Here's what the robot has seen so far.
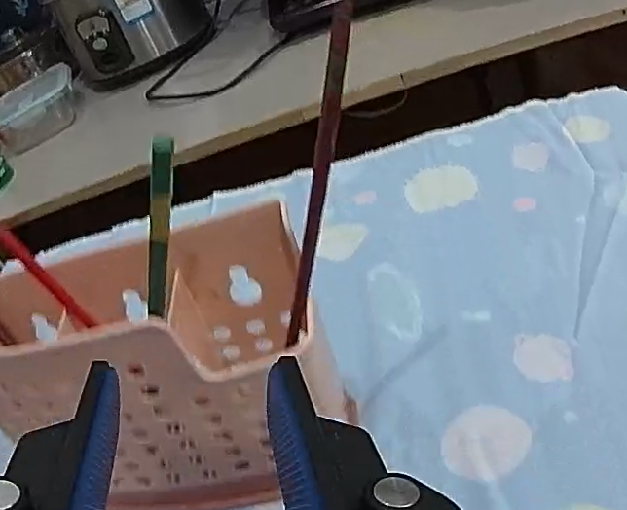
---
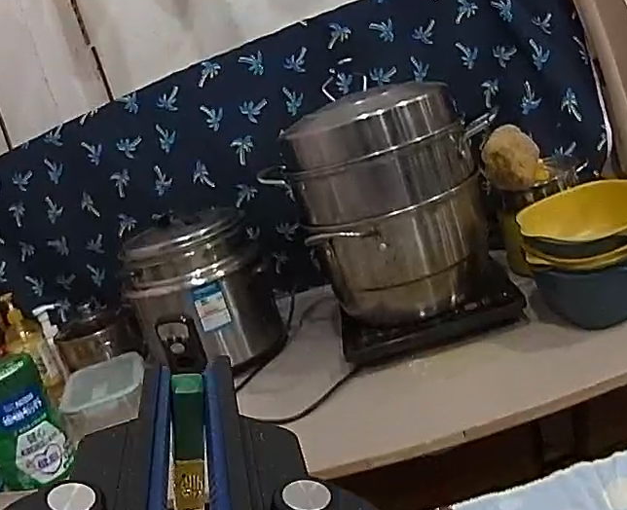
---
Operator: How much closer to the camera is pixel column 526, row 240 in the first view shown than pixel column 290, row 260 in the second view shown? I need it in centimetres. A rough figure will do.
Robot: 86 centimetres.
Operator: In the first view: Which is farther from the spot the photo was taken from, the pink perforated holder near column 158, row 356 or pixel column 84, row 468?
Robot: The pink perforated holder near column 158, row 356.
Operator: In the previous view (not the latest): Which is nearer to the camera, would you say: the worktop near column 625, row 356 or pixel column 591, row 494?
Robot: Pixel column 591, row 494.
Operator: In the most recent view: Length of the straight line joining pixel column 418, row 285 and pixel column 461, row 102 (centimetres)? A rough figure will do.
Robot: 47 centimetres.
